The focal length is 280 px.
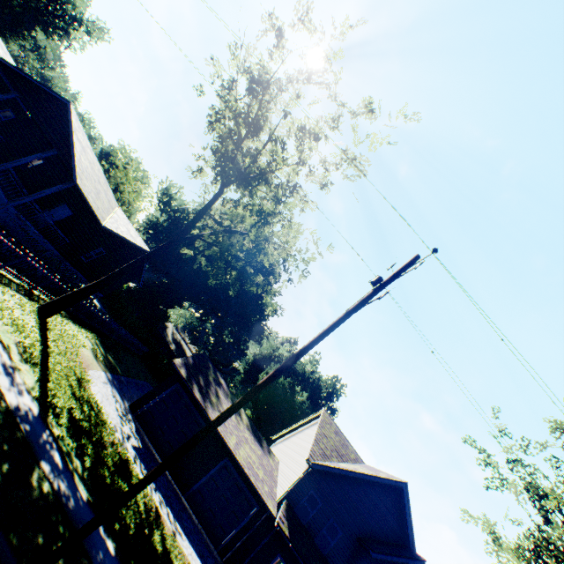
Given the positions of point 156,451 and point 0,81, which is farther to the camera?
point 0,81

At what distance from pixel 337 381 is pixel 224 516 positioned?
48626 mm

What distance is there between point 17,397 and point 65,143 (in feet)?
52.7

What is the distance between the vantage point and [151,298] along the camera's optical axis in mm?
44656

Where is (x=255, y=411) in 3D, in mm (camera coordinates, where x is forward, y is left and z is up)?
(51906, 4947, -23763)

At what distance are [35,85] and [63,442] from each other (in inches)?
854

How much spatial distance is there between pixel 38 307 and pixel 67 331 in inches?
98.0

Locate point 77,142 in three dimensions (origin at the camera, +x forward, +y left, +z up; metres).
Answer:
(17.08, 12.41, 8.46)

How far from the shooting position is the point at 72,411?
10.0m

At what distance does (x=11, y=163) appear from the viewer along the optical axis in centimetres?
1580

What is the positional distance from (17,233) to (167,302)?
93.2 ft

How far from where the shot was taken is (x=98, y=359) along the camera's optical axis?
57.0ft

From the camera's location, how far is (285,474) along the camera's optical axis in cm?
1969

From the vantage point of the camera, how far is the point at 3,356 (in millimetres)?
8062

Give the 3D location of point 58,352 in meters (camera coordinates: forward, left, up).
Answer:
(12.13, 9.61, -3.05)

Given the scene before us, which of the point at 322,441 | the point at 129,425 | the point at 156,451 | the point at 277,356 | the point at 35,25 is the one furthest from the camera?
the point at 35,25

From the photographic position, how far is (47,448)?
738 cm

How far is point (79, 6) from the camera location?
67312 mm

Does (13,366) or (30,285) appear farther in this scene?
(30,285)

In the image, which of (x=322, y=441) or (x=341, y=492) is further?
(x=322, y=441)

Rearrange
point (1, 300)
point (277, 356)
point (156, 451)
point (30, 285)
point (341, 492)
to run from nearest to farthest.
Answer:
1. point (1, 300)
2. point (30, 285)
3. point (156, 451)
4. point (341, 492)
5. point (277, 356)

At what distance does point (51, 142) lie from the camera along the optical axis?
16844mm

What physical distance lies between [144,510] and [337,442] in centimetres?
1592
